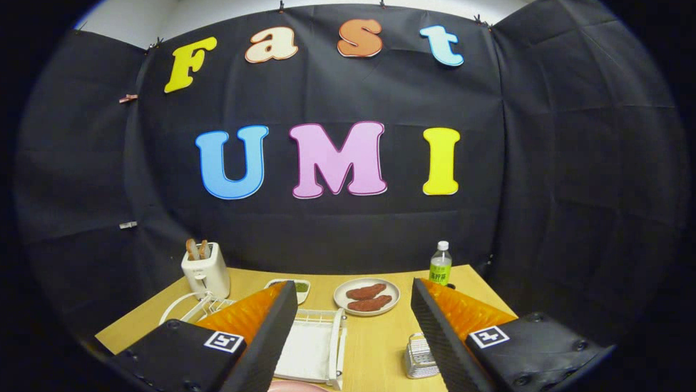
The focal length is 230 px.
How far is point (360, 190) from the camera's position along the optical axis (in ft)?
2.869

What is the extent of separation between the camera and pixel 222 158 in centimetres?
81.5

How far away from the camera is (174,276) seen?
0.891 m

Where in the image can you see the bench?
(378, 365)

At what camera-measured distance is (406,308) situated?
0.590 metres

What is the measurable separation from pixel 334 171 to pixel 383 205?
0.236 m

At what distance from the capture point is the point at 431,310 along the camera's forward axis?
0.100 meters

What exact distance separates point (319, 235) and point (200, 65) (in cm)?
103.0

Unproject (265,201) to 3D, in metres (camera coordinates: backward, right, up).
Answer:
(-0.856, -0.315, -0.026)

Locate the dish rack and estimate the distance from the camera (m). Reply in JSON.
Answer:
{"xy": [314, 348], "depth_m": 0.438}

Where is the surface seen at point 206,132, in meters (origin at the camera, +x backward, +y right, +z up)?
(-0.794, -0.580, 0.290)

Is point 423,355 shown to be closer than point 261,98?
Yes

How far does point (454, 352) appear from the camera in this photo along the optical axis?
0.063 meters

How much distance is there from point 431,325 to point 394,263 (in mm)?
881

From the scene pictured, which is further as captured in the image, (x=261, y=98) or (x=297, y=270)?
(x=297, y=270)

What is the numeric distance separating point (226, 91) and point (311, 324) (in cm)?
99.6

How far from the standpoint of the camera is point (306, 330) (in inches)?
19.79

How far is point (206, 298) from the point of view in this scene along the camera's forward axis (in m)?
0.518
